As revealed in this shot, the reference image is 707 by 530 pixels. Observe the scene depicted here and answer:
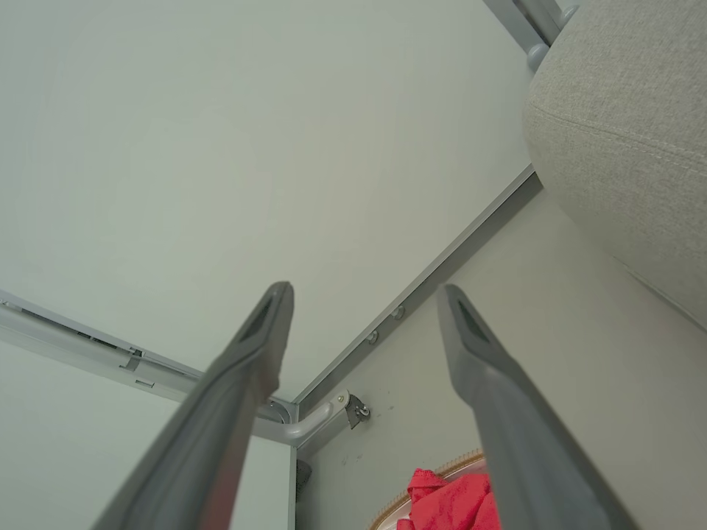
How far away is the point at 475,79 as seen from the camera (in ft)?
1.942

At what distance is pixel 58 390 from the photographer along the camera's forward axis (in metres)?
0.619

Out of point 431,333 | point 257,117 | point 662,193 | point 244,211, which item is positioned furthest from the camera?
point 431,333

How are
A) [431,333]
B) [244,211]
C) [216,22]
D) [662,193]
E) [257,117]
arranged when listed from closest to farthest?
[662,193] → [216,22] → [257,117] → [244,211] → [431,333]

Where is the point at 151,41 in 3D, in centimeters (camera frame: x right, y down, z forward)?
(-30.0, -33.3, 51.9)

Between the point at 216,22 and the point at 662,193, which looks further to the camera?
the point at 216,22

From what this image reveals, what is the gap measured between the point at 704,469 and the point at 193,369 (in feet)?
3.003

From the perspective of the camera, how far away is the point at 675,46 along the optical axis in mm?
214

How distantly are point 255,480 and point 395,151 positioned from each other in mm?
715

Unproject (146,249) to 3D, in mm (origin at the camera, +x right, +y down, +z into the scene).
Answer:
(-402, -31, 692)

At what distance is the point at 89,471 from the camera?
0.568 meters

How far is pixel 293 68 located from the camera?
560 mm

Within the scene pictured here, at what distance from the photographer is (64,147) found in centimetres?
57.5

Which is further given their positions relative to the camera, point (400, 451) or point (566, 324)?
point (400, 451)

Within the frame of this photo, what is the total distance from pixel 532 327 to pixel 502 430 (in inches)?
23.42

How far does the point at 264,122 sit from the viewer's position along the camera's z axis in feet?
1.960

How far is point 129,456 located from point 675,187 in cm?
81.6

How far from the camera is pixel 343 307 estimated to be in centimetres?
82.0

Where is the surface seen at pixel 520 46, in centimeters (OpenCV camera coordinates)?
(27.0, -35.5, 57.2)

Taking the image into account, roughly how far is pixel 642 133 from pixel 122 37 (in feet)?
2.127

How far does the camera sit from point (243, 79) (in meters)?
0.561

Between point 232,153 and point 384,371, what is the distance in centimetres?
57.6

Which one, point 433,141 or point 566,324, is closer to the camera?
point 566,324
